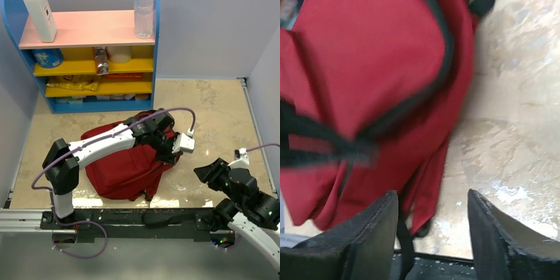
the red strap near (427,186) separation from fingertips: 219mm
